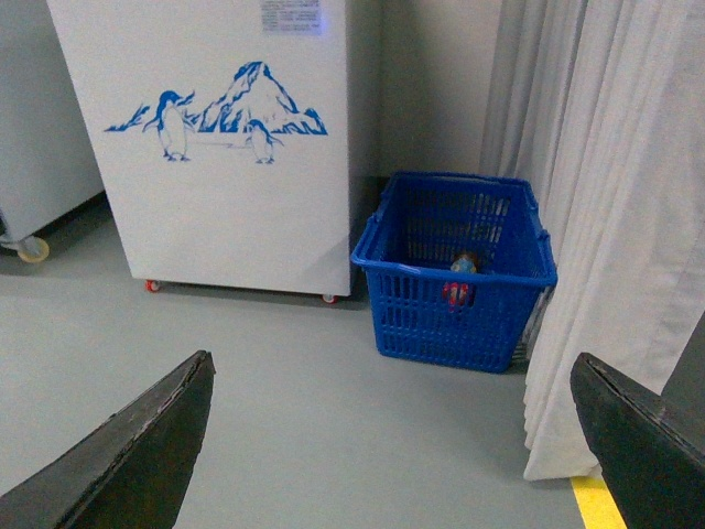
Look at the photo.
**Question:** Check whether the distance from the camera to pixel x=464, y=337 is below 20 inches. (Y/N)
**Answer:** N.

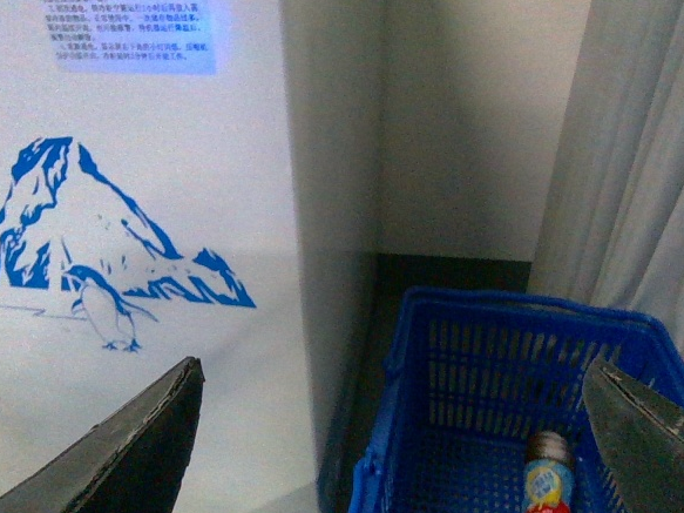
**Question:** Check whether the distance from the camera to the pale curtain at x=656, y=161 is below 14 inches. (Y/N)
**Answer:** N.

